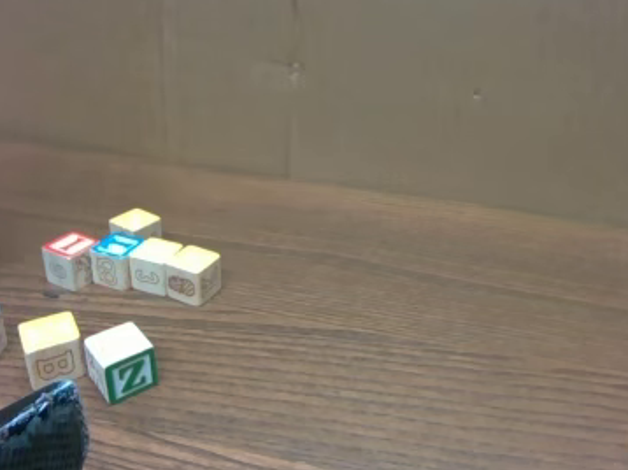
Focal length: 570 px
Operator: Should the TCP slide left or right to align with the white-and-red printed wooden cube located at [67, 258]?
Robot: Confirmed: left.
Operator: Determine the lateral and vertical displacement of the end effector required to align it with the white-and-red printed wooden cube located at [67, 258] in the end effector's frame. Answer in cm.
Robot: Move the gripper 21.3 centimetres to the left and 13.7 centimetres down.
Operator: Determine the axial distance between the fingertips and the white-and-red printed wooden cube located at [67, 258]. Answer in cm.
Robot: 28.7 centimetres from the fingertips.
